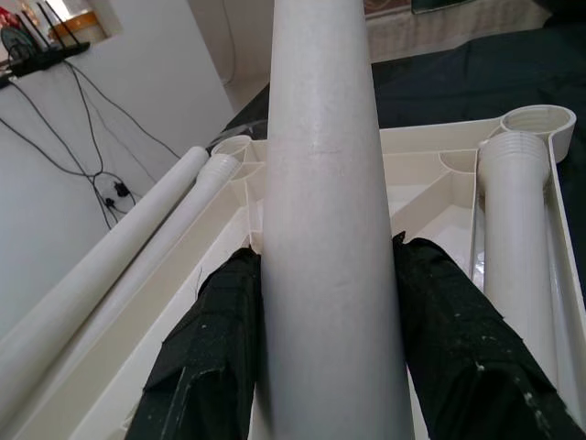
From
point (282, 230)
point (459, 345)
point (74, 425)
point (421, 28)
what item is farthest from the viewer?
point (421, 28)

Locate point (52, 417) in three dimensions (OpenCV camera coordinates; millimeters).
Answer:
(-155, 129, 240)

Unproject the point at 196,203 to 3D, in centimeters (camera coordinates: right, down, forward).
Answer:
(-9.9, -1.3, 38.2)

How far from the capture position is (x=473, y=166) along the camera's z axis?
30.2cm

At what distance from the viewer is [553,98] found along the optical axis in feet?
1.289

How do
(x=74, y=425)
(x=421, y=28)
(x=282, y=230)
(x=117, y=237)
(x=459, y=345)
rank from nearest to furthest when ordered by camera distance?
(x=459, y=345) → (x=282, y=230) → (x=74, y=425) → (x=117, y=237) → (x=421, y=28)

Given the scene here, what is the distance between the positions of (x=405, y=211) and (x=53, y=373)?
0.273 m

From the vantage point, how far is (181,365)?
0.060 m

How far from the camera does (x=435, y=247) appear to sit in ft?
0.281

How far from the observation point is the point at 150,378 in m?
0.062

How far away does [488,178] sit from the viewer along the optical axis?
274 millimetres

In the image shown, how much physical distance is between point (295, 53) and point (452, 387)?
3.40 inches

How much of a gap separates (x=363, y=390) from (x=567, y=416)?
32 millimetres

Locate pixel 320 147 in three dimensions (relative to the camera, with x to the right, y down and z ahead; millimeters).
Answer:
(7, -17, 89)

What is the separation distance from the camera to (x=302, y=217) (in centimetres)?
8.5

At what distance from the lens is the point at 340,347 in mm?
75

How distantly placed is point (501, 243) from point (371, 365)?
0.189 metres

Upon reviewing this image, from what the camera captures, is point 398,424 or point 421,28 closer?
point 398,424

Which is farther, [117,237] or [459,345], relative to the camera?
[117,237]

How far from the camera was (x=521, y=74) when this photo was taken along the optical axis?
0.463 metres

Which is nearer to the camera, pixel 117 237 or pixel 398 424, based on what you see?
pixel 398 424

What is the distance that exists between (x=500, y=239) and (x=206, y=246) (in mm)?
249

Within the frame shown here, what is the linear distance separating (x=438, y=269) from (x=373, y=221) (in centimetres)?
1.8
